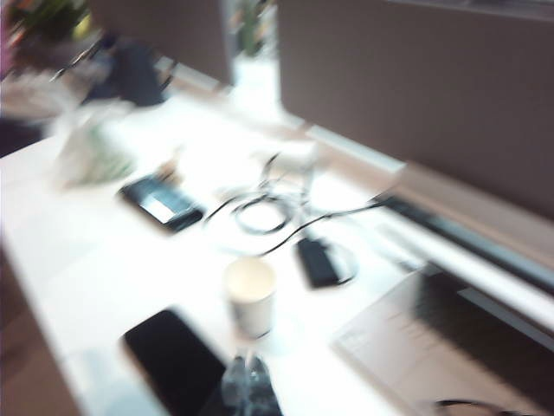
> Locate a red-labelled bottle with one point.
no red-labelled bottle visible
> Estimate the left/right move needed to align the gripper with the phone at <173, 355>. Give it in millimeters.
128mm to the left
